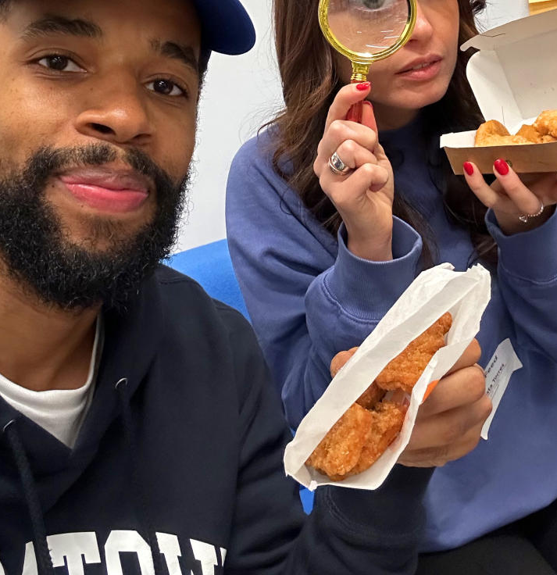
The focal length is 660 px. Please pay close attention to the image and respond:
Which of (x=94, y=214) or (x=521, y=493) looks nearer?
(x=94, y=214)

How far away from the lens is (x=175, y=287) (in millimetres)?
1356

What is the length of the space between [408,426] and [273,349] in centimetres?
73

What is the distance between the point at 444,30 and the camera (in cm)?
143

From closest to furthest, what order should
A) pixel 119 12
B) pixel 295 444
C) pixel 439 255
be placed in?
pixel 295 444
pixel 119 12
pixel 439 255

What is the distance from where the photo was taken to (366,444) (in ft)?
2.90

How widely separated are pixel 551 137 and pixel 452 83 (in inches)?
16.2

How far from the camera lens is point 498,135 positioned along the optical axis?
1.34 m

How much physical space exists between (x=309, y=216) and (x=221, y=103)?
1302 millimetres

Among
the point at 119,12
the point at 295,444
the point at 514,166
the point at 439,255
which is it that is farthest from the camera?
the point at 439,255

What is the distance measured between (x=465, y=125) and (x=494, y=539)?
96 centimetres

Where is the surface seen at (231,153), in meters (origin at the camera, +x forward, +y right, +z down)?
(2.68, -0.19, -0.55)

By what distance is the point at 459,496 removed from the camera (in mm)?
1443

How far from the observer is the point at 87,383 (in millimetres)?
1146

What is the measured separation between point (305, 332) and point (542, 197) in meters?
0.58

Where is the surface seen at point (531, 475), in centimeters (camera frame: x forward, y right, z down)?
(146, 55, 41)

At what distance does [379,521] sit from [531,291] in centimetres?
60

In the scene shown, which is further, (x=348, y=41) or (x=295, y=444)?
(x=348, y=41)

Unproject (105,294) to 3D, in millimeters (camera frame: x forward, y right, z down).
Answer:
(1058, -275, 10)

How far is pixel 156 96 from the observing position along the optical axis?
1.11m

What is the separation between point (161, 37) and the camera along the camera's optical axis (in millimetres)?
1073

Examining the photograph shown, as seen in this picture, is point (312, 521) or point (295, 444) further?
point (312, 521)

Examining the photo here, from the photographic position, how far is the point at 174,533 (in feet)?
3.73
